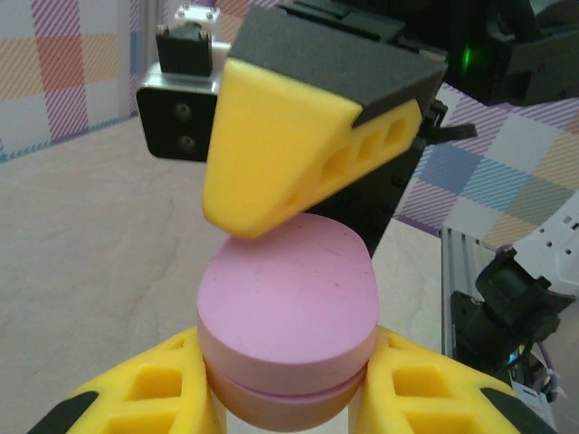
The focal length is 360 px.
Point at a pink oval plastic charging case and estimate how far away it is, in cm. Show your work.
Position in the image: (288, 297)
Endpoints: (201, 345), (378, 303)
Span in pixels = sqrt((378 - 201)**2 + (345 - 303)**2) = 182 px
Physical span ~ 3.5 cm
Depth = focal length * physical span / span in pixels = 360 * 3.5 / 182 = 6.9 cm
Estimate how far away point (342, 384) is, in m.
0.066
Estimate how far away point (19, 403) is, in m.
0.298
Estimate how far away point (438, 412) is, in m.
0.055
